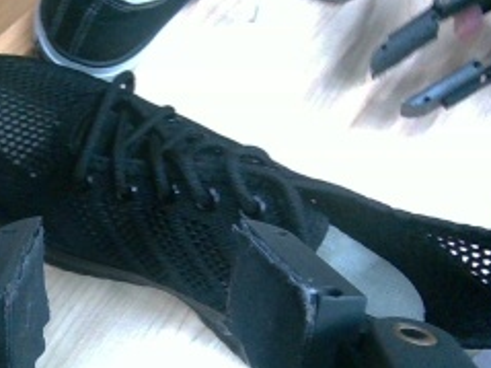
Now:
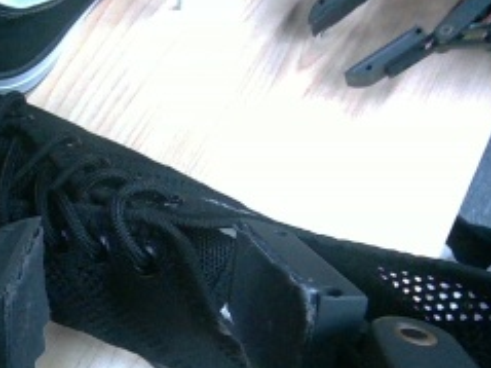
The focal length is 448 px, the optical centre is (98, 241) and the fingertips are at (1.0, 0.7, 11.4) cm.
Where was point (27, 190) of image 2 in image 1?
[142, 151]
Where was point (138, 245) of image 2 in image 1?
[247, 194]
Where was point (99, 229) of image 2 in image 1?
[210, 182]
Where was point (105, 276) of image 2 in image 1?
[210, 225]
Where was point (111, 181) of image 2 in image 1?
[212, 146]
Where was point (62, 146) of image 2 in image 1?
[165, 121]
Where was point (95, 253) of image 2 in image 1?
[205, 204]
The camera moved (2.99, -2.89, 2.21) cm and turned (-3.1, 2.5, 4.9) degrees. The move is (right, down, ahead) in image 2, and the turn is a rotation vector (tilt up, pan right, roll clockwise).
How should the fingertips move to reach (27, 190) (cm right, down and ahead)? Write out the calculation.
In image 1: (142, 151)
Lens distortion: small
Without the rotation = (142, 151) rotated by (3.1, -2.5, -4.9) degrees = (114, 123)
Disparity in x = 114 - 27 = 87 px
Pixels from centre = 114 - 98 = 16 px
Depth = (focal length * move right - pixels from centre * move ahead) / disparity = (448 * 2.99 - 16 * 2.21) / 87 = (1339.52 - 35.36) / 87 = 1304.16 / 87 = 15.0 cm
Right of the camera = (x - centre x) * depth / focal length = (27 - 98) * 15.0 / 448 = -2.4 cm
Down from the camera = (y - centre y) * depth / focal length = (190 - 241) * 15.0 / 448 = -1.7 cm
From the fingertips = (right, down, depth) - fingertips = (-2.4, -1.7, 15.0) - (1.0, 0.7, 11.4) = (-3.4, -2.4, 3.6) cm
Between the fingers? no
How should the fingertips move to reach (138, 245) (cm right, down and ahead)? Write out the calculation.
In image 1: (247, 194)
Lens distortion: small
Without the rotation = (247, 194) rotated by (3.1, -2.5, -4.9) degrees = (221, 158)
Disparity in y = 158 - 245 = -87 px
Pixels from centre = 158 - 241 = -83 px
Depth = (focal length * move down - pixels from centre * move ahead) / disparity = (448 * (-2.89) - (-83) * 2.21) / (-87) = (-1294.72 - (-183.43)) / (-87) = -1111.29 / (-87) = 12.8 cm
Right of the camera = (x - centre x) * depth / focal length = (138 - 98) * 12.8 / 448 = 1.1 cm
Down from the camera = (y - centre y) * depth / focal length = (245 - 241) * 12.8 / 448 = 0.1 cm
From the fingertips = (right, down, depth) - fingertips = (1.1, 0.1, 12.8) - (1.0, 0.7, 11.4) = (0.1, -0.6, 1.4) cm
Between the fingers? no
